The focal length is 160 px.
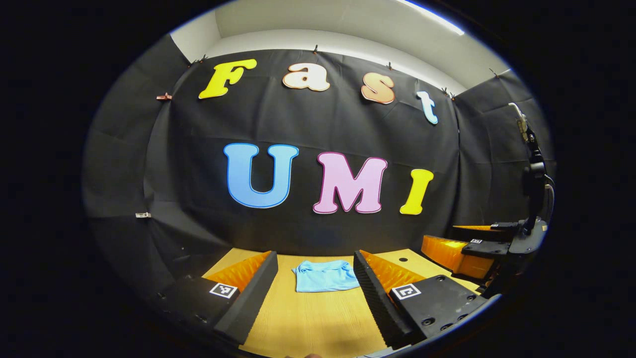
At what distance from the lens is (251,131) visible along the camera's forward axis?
64.1 centimetres

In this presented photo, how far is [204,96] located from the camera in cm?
57.1

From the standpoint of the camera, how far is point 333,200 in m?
0.73

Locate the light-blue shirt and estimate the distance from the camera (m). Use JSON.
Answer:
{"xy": [325, 276], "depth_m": 0.626}

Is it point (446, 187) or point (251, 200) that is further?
point (446, 187)

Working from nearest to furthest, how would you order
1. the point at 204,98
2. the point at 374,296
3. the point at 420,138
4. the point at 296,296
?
the point at 374,296, the point at 296,296, the point at 204,98, the point at 420,138

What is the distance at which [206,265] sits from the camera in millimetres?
628

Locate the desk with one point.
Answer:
[318, 323]

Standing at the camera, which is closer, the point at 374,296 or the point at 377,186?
the point at 374,296

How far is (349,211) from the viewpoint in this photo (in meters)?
0.75

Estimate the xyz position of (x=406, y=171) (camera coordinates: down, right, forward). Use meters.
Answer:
(-0.065, 0.459, 0.778)

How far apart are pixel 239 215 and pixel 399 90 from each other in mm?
1195

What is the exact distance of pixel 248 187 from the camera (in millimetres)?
654

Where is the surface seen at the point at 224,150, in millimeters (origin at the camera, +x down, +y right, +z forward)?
(-164, -438, 621)

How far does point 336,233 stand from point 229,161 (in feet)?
2.11

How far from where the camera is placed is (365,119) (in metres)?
0.73

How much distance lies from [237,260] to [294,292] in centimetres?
37.0

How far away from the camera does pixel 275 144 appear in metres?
0.67

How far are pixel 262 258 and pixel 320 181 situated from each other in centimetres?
59.1
